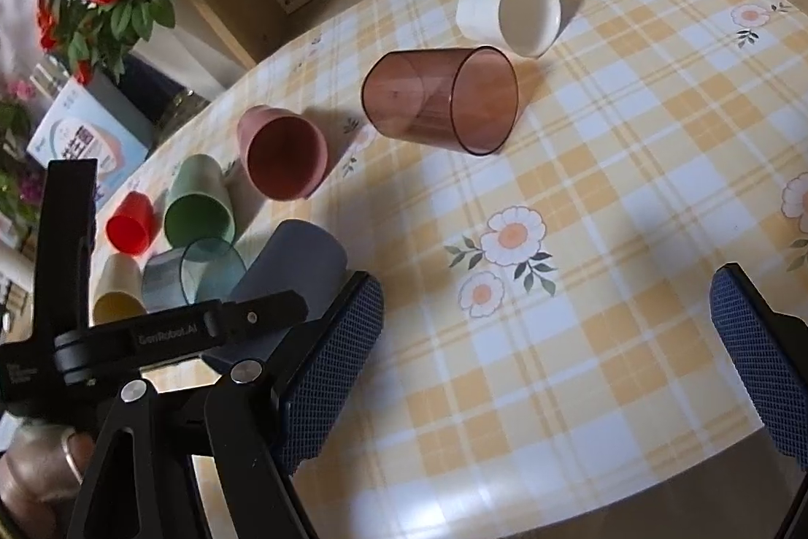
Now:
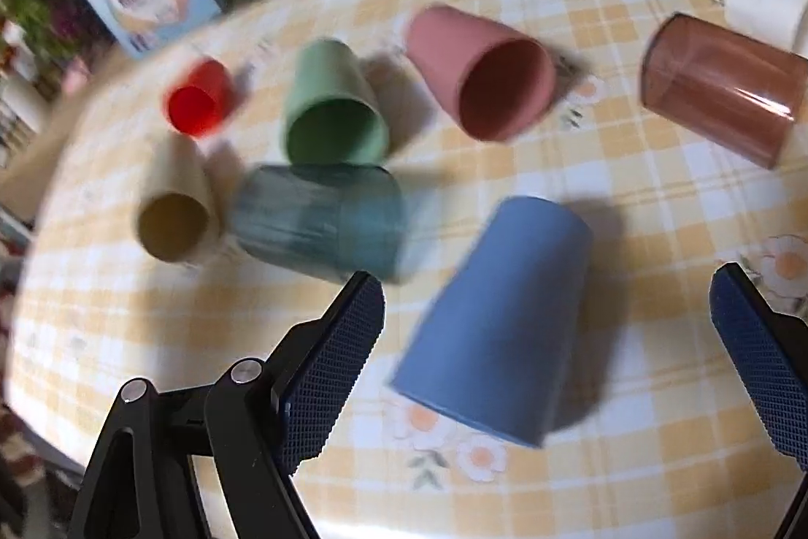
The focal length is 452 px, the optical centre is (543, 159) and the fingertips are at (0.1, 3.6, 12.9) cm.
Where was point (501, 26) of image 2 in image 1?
[277, 111]
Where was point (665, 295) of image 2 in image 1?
[402, 287]
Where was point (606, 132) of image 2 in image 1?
[370, 167]
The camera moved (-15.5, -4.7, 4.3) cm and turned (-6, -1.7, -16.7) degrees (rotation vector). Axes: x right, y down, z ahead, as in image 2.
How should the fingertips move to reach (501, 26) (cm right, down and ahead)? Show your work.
Same point in image 1: (277, 111)
Lens distortion: too large to triangulate
Depth ≈ 26.4 cm
Right of the camera ≈ -2.5 cm
Down from the camera ≈ -8.0 cm
Offset = (right, down, depth) - fingertips = (-2.5, -8.0, 26.4) - (0.1, 3.6, 12.9) = (-2.6, -11.6, 13.5) cm
Would the fingertips close on that exact spot? no
